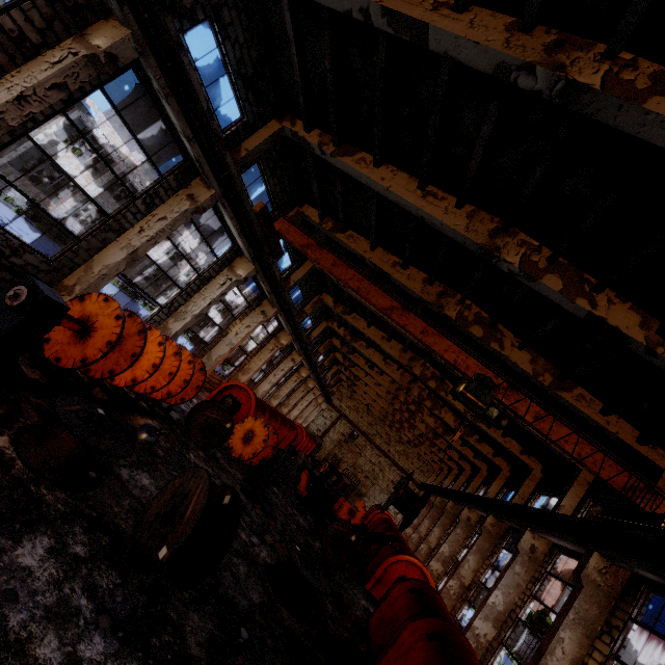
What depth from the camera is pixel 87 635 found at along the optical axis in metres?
3.68

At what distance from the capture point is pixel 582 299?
28.3 ft

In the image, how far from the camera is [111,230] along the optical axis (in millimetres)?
10359

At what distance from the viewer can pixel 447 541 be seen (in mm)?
22031

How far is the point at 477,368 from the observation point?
11.6 metres

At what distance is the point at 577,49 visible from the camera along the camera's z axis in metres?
5.70

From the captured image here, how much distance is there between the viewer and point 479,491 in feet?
86.4

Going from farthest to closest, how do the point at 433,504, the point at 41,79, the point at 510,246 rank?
the point at 433,504, the point at 510,246, the point at 41,79

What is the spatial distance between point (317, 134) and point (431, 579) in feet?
57.4

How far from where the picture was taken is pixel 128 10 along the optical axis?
682 centimetres

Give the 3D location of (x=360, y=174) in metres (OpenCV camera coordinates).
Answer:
(0.91, -5.26, 11.03)

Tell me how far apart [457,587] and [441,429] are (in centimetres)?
1285

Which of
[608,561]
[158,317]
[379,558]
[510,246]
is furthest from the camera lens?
[379,558]

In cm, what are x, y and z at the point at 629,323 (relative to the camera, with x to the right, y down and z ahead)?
(741, -22, 830)

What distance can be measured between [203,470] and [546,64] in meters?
8.96

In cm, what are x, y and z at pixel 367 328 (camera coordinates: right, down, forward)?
(245, -26, 2338)

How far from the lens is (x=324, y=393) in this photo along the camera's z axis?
42.2m

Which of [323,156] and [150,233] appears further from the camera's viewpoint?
[323,156]

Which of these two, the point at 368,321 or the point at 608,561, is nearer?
the point at 608,561

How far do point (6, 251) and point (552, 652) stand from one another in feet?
60.8

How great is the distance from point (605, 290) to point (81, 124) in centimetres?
3751

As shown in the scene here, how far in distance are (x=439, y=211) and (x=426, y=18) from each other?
460cm

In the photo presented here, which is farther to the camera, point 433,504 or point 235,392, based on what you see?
point 433,504
